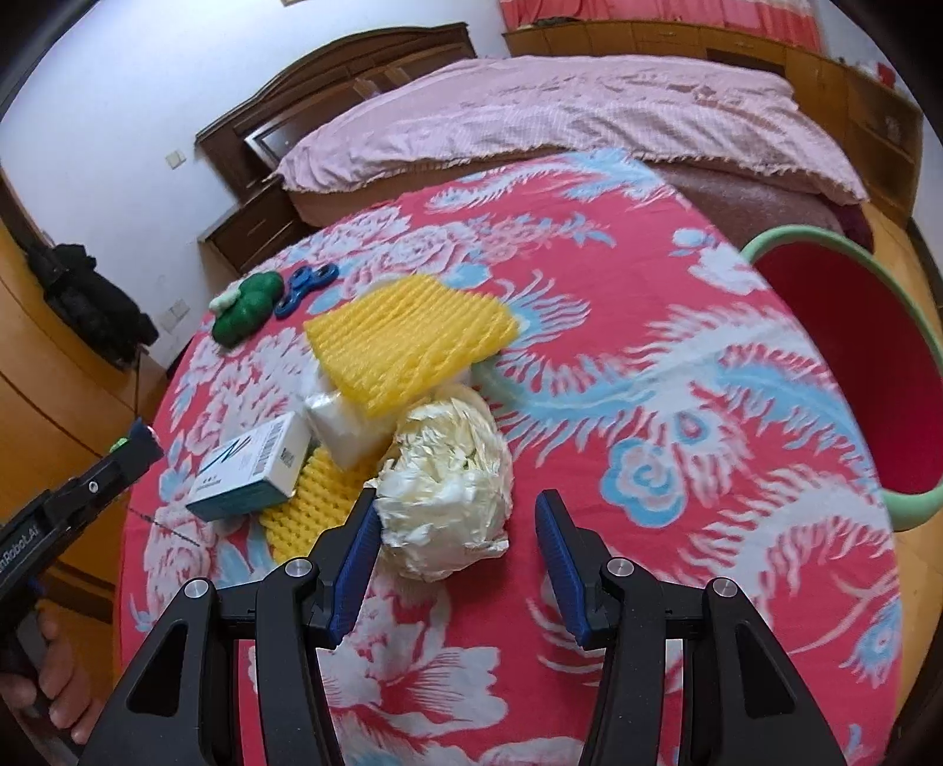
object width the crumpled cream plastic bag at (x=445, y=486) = 4.6 cm
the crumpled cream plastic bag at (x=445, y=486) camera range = 10.9 cm
